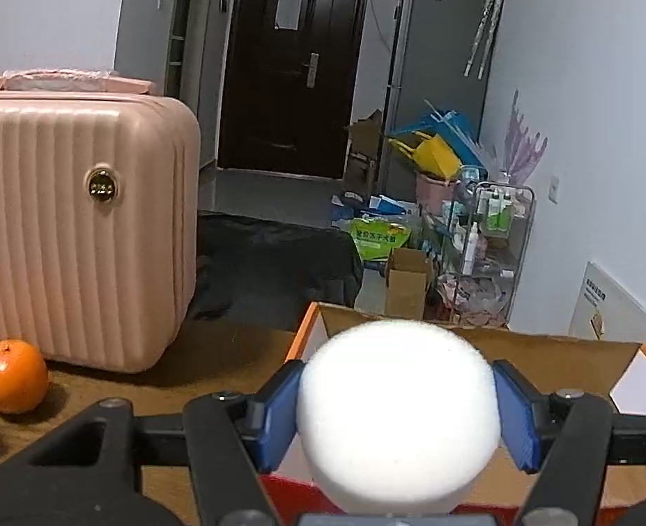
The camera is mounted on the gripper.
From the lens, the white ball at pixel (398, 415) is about 0.12 m away.
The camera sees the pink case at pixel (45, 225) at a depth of 0.38 m.
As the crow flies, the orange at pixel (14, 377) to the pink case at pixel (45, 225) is 0.12 m.
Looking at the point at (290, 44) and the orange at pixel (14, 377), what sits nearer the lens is the orange at pixel (14, 377).
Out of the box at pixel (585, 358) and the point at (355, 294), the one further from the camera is the point at (355, 294).
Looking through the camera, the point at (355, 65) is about 4.43 m away.
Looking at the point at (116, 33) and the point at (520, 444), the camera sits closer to the point at (520, 444).
